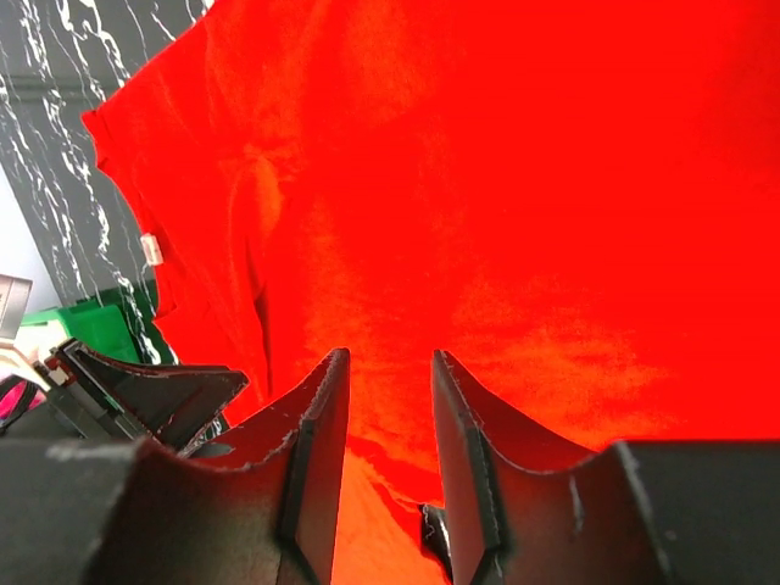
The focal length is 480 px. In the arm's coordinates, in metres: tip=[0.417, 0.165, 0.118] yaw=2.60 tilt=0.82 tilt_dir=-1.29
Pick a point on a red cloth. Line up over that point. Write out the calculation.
Red cloth: at (524, 188)
Going straight down, the gripper lands at: (525, 279)
Gap right in the picture ≈ -0.003 m
Gap up in the picture ≈ 0.042 m
Picture right, in the arm's axes = (cos(yaw), sin(yaw)) = (cos(2.60), sin(2.60)) = (-0.857, 0.516)
Picture up, in the arm's axes = (-sin(yaw), cos(yaw)) = (-0.516, -0.857)
Move = gap right × picture right + gap up × picture up = -0.003 × (-0.857, 0.516) + 0.042 × (-0.516, -0.857) = (-0.019, -0.038) m
Goal = tip + move = (0.417, 0.165) + (-0.019, -0.038) = (0.398, 0.127) m
Length of the move = √((-0.019)² + (-0.038)²) = 0.042 m
Already lined up (within 0.02 m)? 0.042 ≥ 0.02, so no
